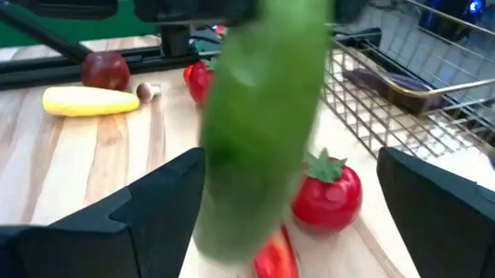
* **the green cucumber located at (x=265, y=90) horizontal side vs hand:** Left
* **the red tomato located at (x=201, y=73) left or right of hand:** Left
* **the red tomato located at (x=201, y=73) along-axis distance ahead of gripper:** 13 in
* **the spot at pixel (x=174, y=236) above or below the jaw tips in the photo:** Below
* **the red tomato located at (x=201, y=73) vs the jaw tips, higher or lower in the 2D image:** Higher
